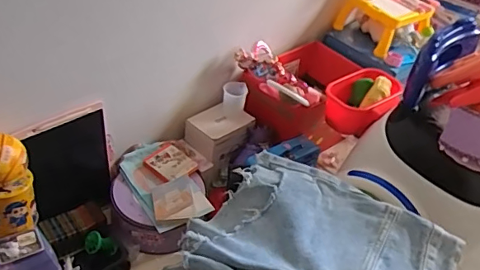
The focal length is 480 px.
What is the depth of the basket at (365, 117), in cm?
106.1
